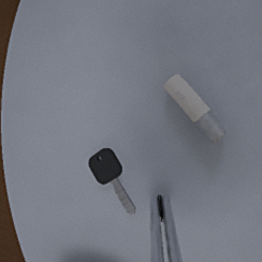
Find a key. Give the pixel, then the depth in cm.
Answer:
[110, 174], 14.5 cm

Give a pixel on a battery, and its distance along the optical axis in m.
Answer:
(196, 109), 0.112 m

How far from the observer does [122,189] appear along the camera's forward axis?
14.2cm

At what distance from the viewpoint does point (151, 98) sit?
0.136 m

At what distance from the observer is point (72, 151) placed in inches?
6.38

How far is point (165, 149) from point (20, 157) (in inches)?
6.60

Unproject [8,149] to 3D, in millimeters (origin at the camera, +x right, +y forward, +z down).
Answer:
(-156, 201, 18)

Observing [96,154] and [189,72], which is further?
[96,154]

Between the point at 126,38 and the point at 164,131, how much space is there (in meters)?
0.085

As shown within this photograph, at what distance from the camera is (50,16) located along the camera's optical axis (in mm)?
177

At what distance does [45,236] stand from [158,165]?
0.166 metres

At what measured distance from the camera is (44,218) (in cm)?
18.0

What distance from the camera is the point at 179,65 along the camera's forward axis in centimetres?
12.9

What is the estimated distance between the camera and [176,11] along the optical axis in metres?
0.129

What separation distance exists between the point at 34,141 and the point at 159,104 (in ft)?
0.439

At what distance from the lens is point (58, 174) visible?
0.169 m

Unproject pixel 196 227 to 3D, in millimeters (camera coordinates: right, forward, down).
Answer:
(50, 124, 73)
